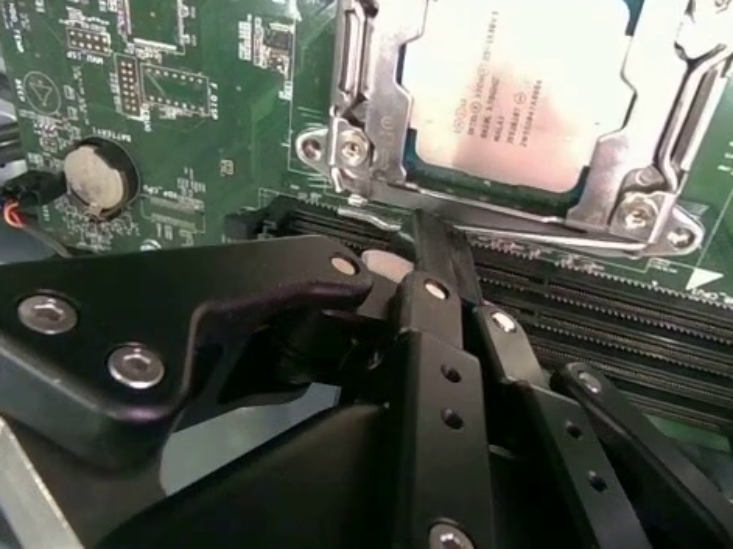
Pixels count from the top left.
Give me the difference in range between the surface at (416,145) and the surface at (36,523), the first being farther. About 8.2 centimeters
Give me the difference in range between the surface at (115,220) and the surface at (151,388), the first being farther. About 13.0 centimeters
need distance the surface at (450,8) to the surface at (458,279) About 5.7 centimeters
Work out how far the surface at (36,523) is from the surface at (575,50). About 12.3 centimeters
